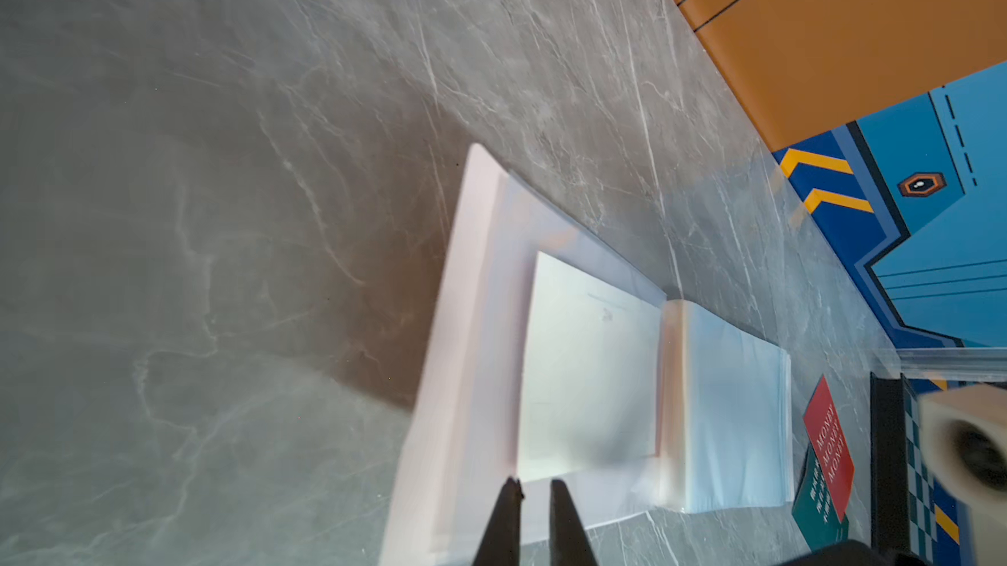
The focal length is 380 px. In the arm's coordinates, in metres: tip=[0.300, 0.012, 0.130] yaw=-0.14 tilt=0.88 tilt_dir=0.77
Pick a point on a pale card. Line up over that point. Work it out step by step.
Pale card: pixel (587, 363)
Where the gripper would land: (396, 435)
Offset right in the image ~ 0.120 m
Offset up in the image ~ 0.031 m
Image right, in the arm's axes = (cos(yaw), sin(yaw)) = (cos(-0.14), sin(-0.14)) = (0.990, -0.140)
Image up, in the arm's axes = (-sin(yaw), cos(yaw)) = (0.140, 0.990)
Move = offset right * image right + offset up * image up = 0.120 * (0.990, -0.140) + 0.031 * (0.140, 0.990) = (0.123, 0.014) m
New position = tip + move = (0.300, 0.012) + (0.123, 0.014) = (0.423, 0.026) m
Length of the move = sqrt(0.123**2 + 0.014**2) = 0.124 m
Lined up before moving (within 0.02 m)? 0.124 >= 0.02, so no
